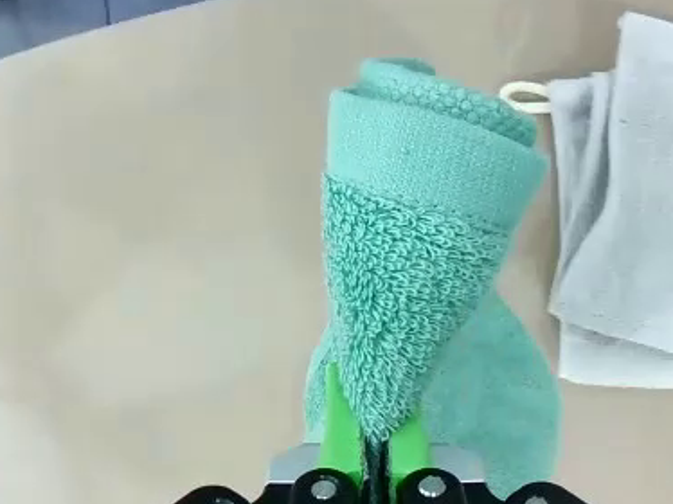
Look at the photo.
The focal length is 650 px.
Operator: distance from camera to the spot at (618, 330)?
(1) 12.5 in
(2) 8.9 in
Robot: 1
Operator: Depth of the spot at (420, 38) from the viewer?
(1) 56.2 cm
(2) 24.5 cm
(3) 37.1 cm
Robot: 3
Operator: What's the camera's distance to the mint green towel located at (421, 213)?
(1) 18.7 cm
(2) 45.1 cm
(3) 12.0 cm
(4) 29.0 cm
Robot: 3
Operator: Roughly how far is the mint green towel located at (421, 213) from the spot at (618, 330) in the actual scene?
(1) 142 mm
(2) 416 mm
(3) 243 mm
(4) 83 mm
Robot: 3
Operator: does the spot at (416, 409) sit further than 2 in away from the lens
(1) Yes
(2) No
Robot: 1
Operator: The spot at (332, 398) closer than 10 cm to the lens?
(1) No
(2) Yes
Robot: 1
